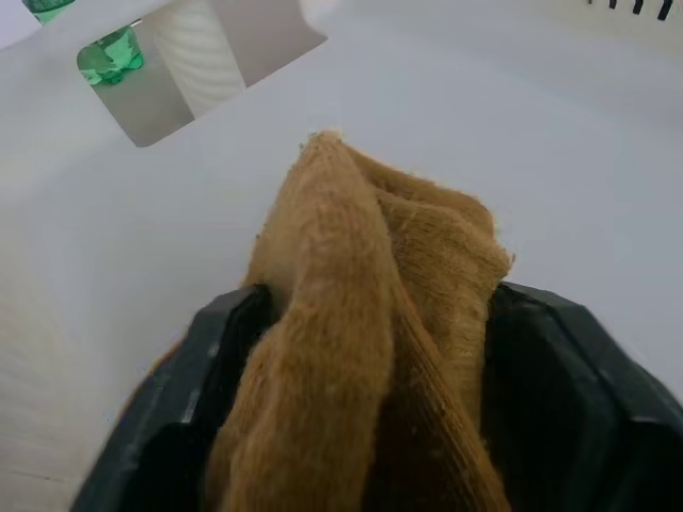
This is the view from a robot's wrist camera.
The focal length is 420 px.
- the mustard yellow ribbed sock at (367, 319) depth: 6 centimetres
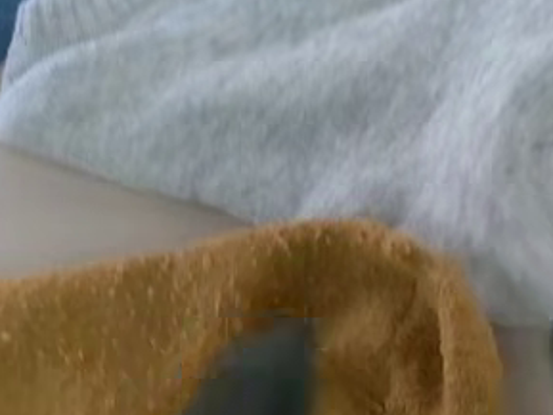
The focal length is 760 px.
- the surface at (416, 54) depth: 16 centimetres
